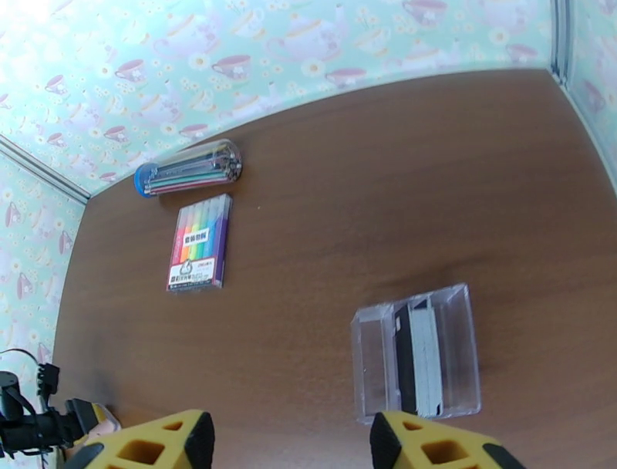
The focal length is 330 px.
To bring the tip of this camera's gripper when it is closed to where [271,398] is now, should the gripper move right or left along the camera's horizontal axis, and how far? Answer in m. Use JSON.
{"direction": "left", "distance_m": 0.037}

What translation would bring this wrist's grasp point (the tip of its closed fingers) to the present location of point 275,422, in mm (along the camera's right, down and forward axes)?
(-31, 132, 233)

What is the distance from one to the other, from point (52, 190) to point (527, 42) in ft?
3.702

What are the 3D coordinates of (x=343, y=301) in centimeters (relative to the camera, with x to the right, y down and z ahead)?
(4.4, 4.7, 34.5)

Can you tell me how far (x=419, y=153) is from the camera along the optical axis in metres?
0.370

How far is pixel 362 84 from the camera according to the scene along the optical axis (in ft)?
1.556

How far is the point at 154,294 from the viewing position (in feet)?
1.558

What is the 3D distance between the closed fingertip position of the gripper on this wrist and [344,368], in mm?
240

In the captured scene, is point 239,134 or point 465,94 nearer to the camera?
point 465,94

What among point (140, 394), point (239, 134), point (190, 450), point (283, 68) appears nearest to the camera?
point (190, 450)

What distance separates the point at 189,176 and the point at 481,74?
0.490 metres

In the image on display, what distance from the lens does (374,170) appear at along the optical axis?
0.388 meters

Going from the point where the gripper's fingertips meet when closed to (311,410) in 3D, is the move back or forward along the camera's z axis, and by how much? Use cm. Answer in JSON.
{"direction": "forward", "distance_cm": 22.3}

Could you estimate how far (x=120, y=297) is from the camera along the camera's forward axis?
20.21 inches

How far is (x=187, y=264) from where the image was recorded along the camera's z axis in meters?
0.443

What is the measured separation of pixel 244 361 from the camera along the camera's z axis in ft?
1.204

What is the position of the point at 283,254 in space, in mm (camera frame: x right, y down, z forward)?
(-23, -4, 400)

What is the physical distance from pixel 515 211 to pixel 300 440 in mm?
339

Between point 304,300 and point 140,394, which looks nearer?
point 304,300

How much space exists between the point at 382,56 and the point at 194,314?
47.5cm

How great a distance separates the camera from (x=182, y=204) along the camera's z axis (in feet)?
1.715

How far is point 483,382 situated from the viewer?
253mm

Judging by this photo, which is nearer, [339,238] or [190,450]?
[190,450]

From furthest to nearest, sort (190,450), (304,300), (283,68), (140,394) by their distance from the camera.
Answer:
(283,68), (140,394), (304,300), (190,450)

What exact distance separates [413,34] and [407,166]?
226mm

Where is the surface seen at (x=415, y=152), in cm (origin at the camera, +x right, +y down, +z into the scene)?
(14.2, -13.1, 37.4)

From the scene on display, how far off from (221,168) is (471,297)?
1.232 ft
